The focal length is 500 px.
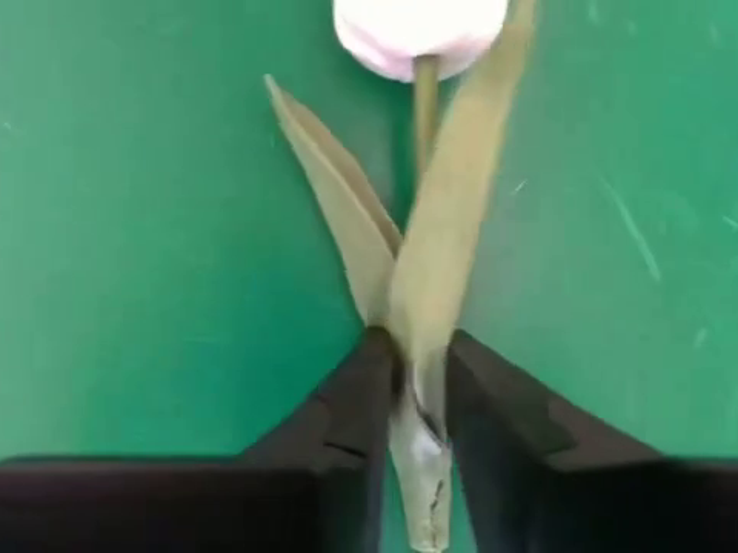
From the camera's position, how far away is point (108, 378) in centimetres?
9.2

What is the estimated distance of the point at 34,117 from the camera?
0.298 ft

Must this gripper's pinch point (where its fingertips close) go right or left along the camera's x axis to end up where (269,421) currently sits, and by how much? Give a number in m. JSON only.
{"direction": "left", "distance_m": 0.029}

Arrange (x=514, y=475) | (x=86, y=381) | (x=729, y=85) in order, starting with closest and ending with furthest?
(x=514, y=475), (x=86, y=381), (x=729, y=85)

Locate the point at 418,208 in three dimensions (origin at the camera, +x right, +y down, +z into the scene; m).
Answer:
(0.010, -0.014, 0.099)

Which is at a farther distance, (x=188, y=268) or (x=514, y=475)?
(x=188, y=268)

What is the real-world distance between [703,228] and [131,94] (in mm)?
124

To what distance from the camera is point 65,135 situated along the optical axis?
0.301ft

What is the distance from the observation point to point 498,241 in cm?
10.5

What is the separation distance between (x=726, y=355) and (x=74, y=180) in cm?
14.2

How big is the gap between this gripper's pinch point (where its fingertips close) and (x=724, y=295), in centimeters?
7.2

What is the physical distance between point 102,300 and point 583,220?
0.098m

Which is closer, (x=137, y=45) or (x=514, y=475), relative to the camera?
(x=514, y=475)

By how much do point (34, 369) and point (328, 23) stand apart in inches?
3.39

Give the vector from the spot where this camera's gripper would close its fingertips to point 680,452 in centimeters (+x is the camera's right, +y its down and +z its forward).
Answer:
(5.9, 2.1, 0.2)

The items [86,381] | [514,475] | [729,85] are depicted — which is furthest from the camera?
[729,85]

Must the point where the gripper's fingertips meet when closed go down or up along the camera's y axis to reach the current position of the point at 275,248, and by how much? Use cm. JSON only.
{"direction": "up", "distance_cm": 2.3}

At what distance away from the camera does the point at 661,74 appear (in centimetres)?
11.1

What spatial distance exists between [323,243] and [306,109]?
26 millimetres

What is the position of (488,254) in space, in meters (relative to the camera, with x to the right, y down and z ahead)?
(0.025, -0.005, 0.104)

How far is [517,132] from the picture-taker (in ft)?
0.347

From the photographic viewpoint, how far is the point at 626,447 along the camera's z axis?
60 millimetres

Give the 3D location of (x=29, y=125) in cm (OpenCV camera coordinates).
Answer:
(-6.2, -2.8, 9.1)

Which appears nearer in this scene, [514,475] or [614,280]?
[514,475]

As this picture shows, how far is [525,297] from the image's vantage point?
0.105 metres

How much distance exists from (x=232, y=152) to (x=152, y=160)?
0.049 ft

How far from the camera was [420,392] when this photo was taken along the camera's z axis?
0.326 feet
